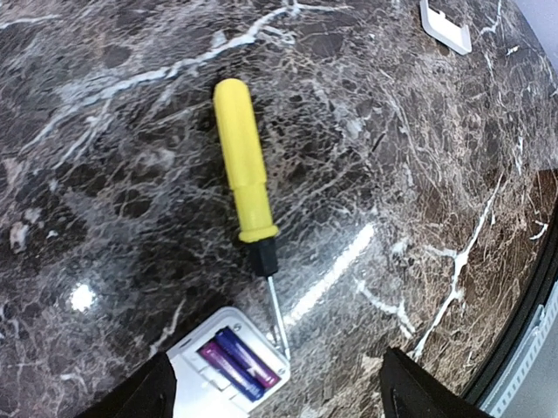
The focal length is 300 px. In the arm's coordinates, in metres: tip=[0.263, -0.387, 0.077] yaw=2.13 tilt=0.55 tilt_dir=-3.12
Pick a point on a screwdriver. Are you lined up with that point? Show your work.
Screwdriver: at (241, 147)
Where the gripper would land: (249, 326)
Gap right in the image ~ -0.003 m
Gap up in the image ~ 0.086 m
Image right, in the arm's axes = (cos(yaw), sin(yaw)) = (cos(2.13), sin(2.13)) = (-0.531, 0.848)
Image up, in the arm's axes = (-sin(yaw), cos(yaw)) = (-0.848, -0.531)
Move = gap right * image right + gap up * image up = -0.003 * (-0.531, 0.848) + 0.086 * (-0.848, -0.531) = (-0.071, -0.048) m
Target = tip + move = (0.263, -0.387) + (-0.071, -0.048) = (0.192, -0.435) m
Distance to move = sqrt((-0.071)**2 + (-0.048)**2) = 0.086 m
Lined up (within 0.02 m)? 0.086 >= 0.02, so no
